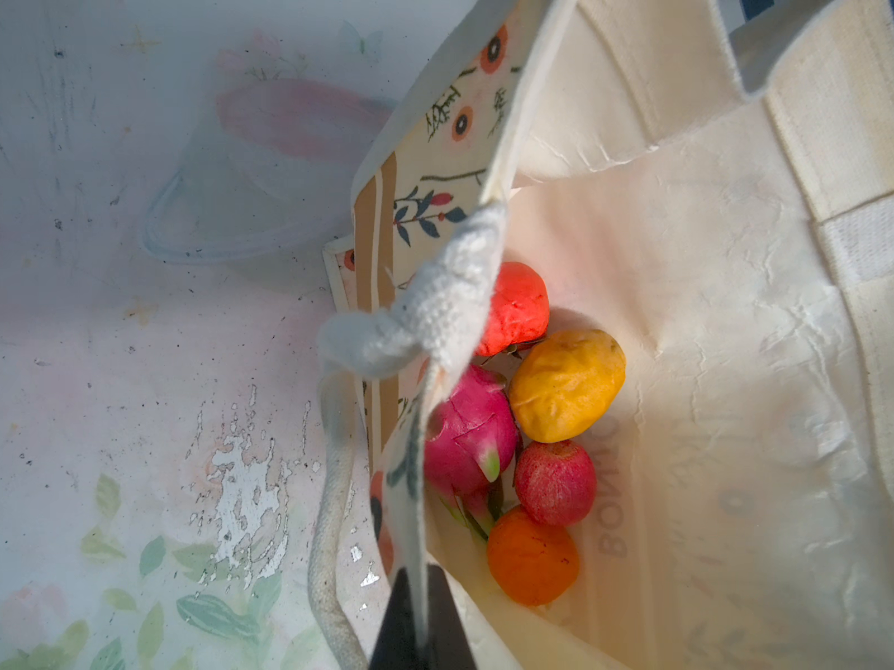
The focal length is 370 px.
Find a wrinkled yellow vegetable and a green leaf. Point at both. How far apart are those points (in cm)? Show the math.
Wrinkled yellow vegetable: pixel (567, 382), depth ≈ 25.4 cm
Green leaf: pixel (154, 550), depth ≈ 29.1 cm
Offset across the image ≈ 32.9 cm
Depth offset = 29.1 - 25.4 = 3.7 cm
Total distance = sqrt(offset across the image^2 + depth offset^2) = sqrt(32.9^2 + 3.7^2) = 33.1 cm
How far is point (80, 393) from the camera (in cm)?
28.9
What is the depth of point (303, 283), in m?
0.342
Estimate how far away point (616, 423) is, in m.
0.280
